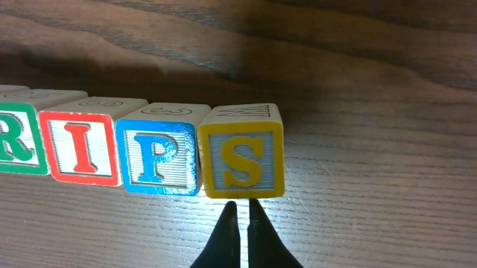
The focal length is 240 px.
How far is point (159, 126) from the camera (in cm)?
8.5
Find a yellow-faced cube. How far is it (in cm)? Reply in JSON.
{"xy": [241, 129], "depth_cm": 8.2}
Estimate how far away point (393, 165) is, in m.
0.112
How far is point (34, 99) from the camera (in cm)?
9.5
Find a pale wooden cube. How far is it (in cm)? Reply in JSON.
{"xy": [22, 151], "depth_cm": 9.3}
